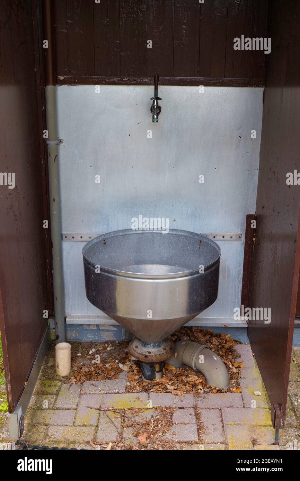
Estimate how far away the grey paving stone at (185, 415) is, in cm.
322.1
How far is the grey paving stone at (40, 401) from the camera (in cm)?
337.5
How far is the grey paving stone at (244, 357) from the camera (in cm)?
394.7
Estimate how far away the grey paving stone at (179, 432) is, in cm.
305.9
